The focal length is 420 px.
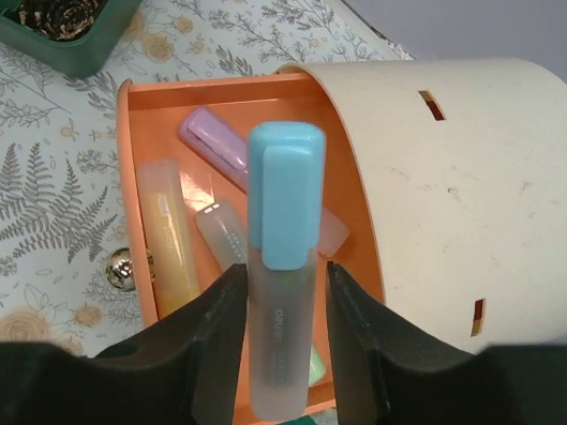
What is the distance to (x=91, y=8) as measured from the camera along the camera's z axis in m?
0.371

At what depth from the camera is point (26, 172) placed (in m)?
0.385

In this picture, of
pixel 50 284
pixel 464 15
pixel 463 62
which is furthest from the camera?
pixel 464 15

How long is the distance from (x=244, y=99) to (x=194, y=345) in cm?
20.5

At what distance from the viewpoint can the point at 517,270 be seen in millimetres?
218

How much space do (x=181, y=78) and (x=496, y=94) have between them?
0.306 m

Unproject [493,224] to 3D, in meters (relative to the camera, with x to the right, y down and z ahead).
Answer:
(0.107, 0.006, 0.212)

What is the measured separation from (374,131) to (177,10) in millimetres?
331

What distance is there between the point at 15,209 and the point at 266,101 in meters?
0.266

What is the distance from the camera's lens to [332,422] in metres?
0.433

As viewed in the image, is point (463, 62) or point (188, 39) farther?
point (188, 39)

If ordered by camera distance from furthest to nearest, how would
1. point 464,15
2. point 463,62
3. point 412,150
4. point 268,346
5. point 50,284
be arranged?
1. point 464,15
2. point 50,284
3. point 463,62
4. point 412,150
5. point 268,346

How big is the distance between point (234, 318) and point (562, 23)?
42.5cm

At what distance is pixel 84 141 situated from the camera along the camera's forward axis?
401 millimetres

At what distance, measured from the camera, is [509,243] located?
215 millimetres

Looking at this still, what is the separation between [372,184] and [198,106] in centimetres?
11.7

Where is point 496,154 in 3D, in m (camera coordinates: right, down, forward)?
(0.112, -0.030, 0.219)

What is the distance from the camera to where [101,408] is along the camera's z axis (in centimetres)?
4.5

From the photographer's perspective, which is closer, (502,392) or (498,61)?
(502,392)

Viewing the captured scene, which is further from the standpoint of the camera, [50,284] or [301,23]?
[301,23]

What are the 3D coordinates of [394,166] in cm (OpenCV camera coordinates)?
(5.3, -2.2, 20.0)

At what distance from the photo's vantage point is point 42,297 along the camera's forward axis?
37.7cm

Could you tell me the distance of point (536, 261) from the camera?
0.729 ft
